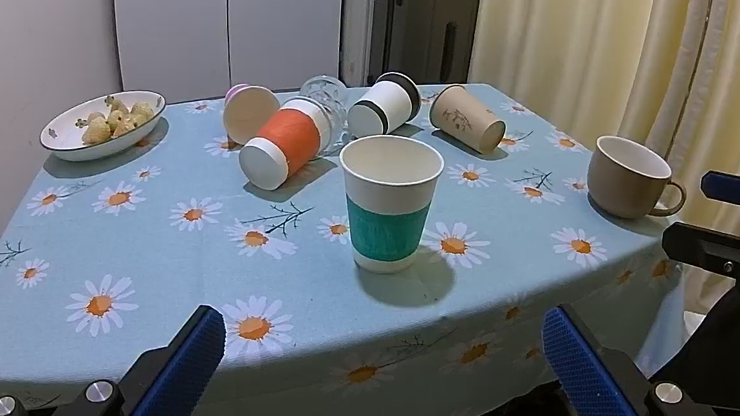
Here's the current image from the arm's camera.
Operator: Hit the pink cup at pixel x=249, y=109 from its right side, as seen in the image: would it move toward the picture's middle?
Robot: No
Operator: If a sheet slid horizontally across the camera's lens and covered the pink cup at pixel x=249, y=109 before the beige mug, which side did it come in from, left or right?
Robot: Left
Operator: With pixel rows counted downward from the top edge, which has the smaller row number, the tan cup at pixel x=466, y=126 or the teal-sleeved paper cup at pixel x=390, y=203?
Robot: The tan cup
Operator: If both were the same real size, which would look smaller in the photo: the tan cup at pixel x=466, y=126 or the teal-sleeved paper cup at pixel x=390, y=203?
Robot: The tan cup
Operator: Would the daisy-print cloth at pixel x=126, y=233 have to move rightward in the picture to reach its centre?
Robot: Yes
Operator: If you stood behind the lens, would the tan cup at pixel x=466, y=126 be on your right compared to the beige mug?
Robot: No
